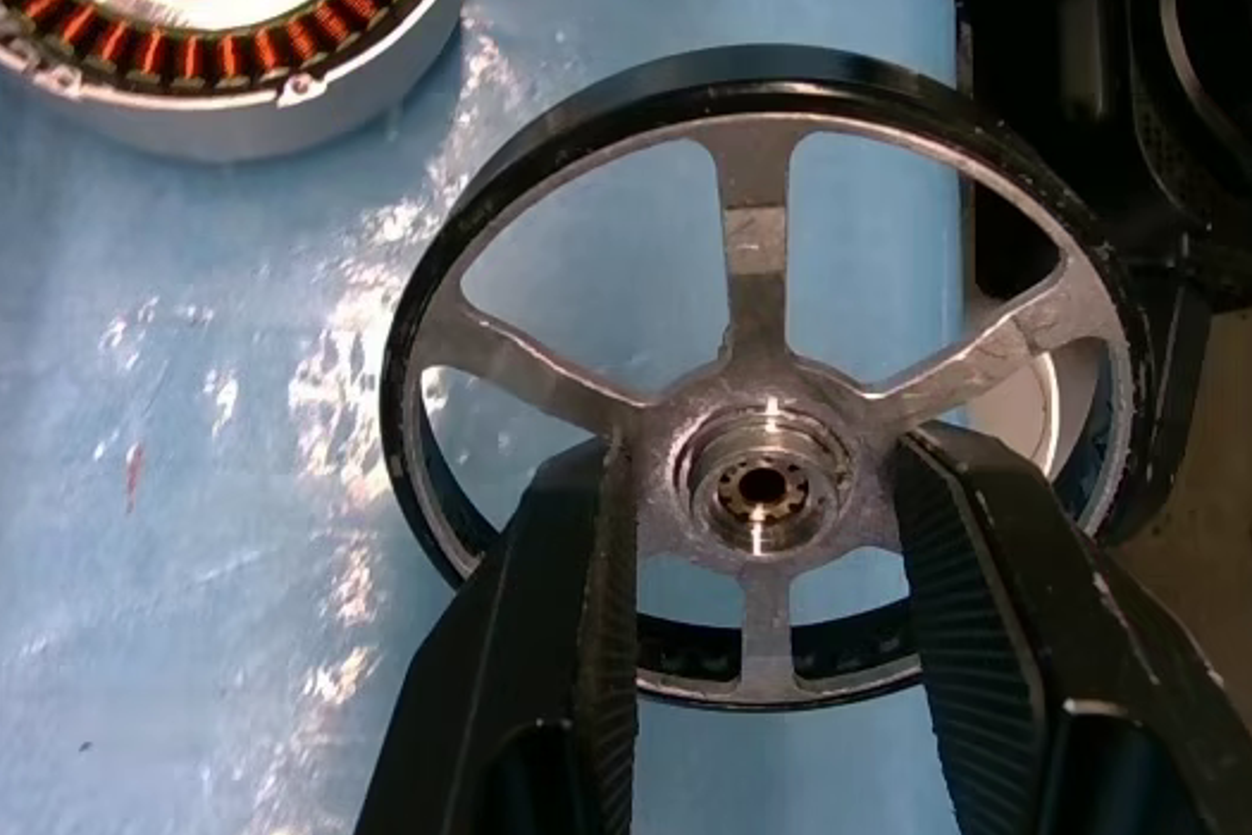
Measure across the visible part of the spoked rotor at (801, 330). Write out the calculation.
Real span ≈ 5.5 cm
Endpoints: (673, 555), (941, 87)
Span in the image = √((941 − 673)² + (555 − 87)²) = 539 px
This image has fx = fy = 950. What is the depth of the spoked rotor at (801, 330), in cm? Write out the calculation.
Distance from the camera = focal length × real span / span in the image = 950 × 5.5 / 539 = 9.7 cm
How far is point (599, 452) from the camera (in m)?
0.090
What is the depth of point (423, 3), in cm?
15.6
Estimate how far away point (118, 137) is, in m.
0.157
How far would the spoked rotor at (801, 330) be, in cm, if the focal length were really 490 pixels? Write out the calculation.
Distance from the camera = focal length × real span / span in the image = 490 × 5.5 / 539 = 5.0 cm
